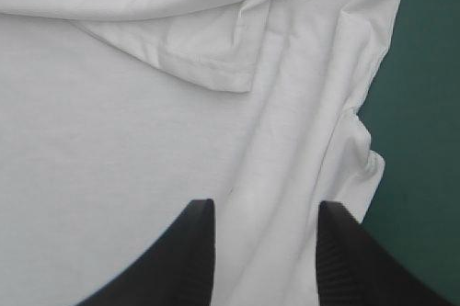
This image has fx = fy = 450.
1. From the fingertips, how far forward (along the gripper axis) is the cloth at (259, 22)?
240 mm
